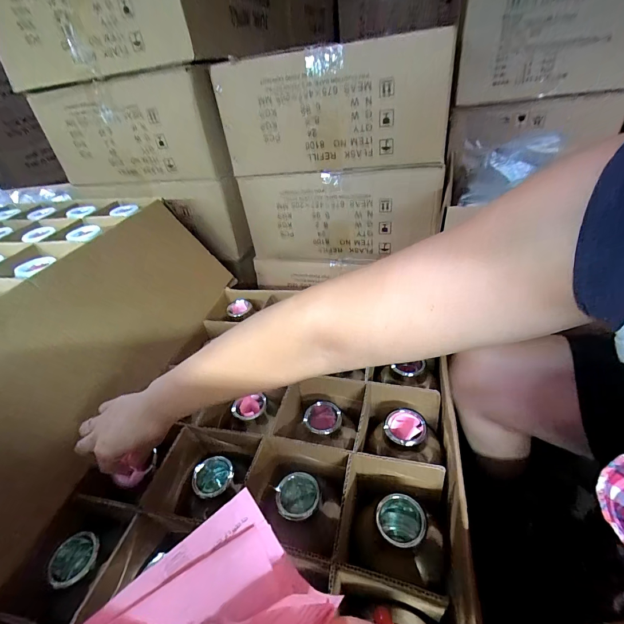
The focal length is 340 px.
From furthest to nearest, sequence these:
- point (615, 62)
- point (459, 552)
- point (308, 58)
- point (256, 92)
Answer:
1. point (615, 62)
2. point (256, 92)
3. point (308, 58)
4. point (459, 552)

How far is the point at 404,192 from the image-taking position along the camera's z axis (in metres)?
0.712

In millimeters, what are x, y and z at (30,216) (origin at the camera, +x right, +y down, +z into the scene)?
(-634, -215, 777)

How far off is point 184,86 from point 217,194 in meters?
0.224

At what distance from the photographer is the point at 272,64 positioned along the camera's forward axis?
0.619 meters

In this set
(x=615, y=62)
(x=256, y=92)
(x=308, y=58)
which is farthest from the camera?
(x=615, y=62)

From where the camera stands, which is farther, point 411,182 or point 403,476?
point 411,182

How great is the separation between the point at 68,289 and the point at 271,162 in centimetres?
48.8

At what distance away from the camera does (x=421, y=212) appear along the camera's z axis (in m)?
0.731

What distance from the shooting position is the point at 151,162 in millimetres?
811

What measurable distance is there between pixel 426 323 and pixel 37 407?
48.7 centimetres

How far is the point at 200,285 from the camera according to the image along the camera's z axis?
0.765 m

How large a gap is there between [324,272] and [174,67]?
518 millimetres

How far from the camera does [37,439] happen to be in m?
0.428

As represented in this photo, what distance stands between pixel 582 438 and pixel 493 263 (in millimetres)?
389

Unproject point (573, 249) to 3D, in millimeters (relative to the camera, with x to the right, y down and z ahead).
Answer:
(130, -31, 171)

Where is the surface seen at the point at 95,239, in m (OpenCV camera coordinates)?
(-0.377, -0.127, 0.601)

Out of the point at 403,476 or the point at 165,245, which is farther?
the point at 165,245

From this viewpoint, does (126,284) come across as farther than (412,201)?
No

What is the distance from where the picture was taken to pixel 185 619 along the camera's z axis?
218 mm

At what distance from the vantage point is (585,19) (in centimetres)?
83.2

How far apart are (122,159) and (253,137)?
0.344 m

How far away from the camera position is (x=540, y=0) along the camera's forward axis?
0.787 meters
